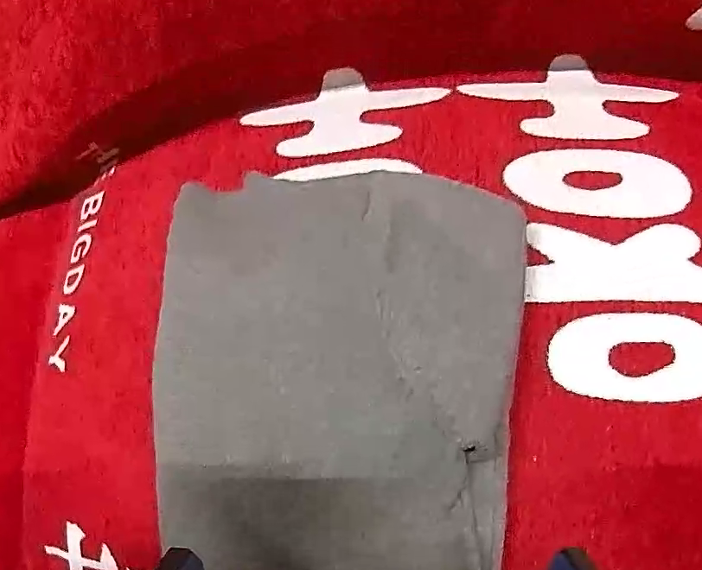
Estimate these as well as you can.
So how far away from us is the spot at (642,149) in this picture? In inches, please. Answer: 14.6 in.
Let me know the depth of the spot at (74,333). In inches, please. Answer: 17.4 in.
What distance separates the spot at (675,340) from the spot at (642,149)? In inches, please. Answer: 6.4 in.
